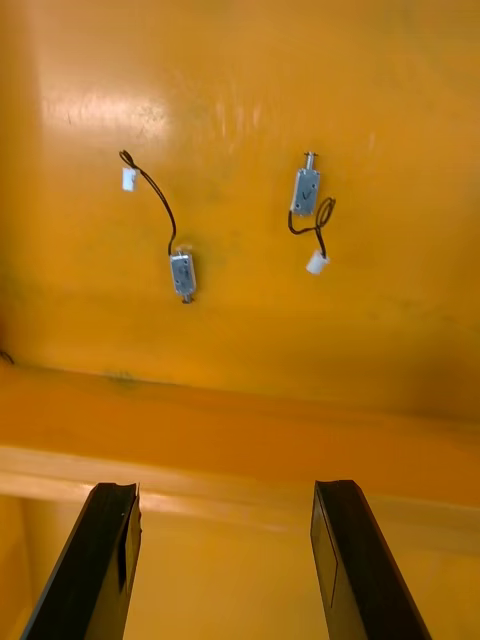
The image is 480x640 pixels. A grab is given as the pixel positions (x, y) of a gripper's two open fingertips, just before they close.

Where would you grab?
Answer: [[156, 281], [216, 270]]

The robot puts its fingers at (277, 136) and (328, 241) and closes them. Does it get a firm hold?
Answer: No

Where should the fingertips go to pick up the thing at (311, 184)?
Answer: [[271, 180], [338, 186]]

